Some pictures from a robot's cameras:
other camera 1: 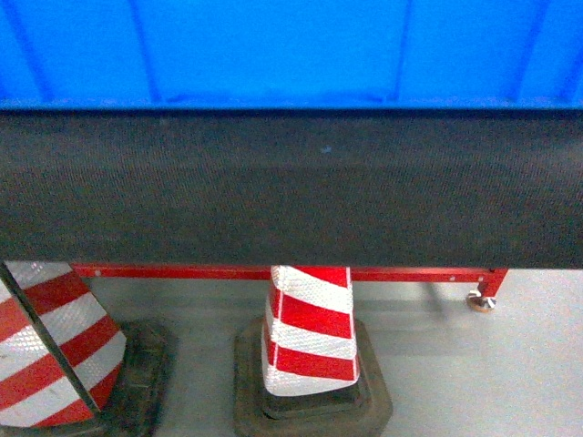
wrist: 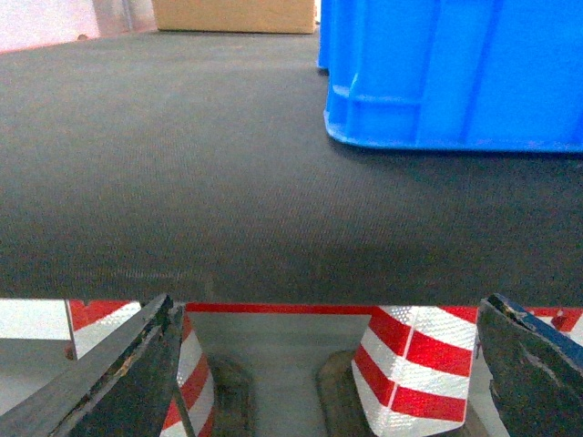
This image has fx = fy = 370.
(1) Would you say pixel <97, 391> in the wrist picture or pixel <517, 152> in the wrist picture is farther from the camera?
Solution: Pixel <517, 152> in the wrist picture
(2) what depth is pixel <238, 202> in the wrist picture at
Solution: 200 mm
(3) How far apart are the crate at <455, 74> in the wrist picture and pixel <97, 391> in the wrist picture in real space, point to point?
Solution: 205 mm
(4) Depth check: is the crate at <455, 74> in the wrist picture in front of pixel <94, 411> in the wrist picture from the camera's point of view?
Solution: No
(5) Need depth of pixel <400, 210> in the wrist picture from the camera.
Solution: 195 mm
